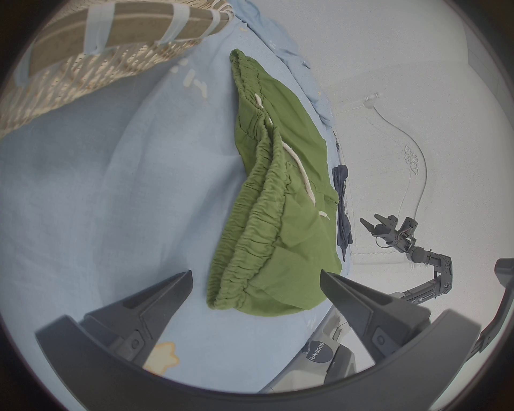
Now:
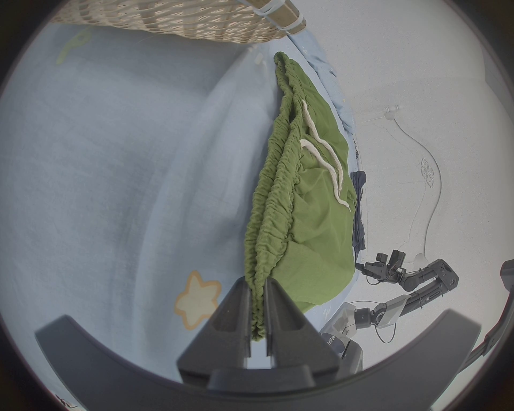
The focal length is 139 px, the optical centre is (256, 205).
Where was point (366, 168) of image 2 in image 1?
[347, 160]
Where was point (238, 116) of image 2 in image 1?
[159, 169]
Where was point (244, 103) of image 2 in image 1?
[167, 145]
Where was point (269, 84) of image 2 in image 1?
[210, 102]
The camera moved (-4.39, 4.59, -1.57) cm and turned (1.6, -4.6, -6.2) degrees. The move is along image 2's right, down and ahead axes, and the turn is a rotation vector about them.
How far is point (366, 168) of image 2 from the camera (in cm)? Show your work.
In image 1: (347, 160)
Lens distortion: too large to triangulate
Depth ≈ 91.4 cm
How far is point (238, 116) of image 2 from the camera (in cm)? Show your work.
In image 1: (159, 169)
Lens distortion: too large to triangulate
Depth ≈ 10.6 cm
